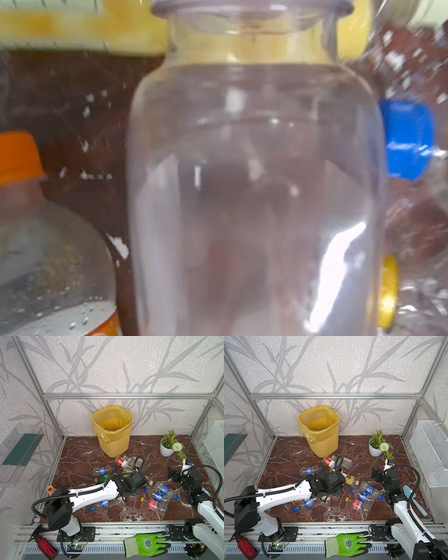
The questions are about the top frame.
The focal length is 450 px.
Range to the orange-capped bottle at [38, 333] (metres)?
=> 0.158
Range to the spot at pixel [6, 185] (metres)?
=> 0.169
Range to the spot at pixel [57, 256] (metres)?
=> 0.169
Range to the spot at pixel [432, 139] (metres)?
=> 0.171
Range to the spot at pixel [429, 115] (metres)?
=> 0.173
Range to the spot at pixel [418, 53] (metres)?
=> 0.215
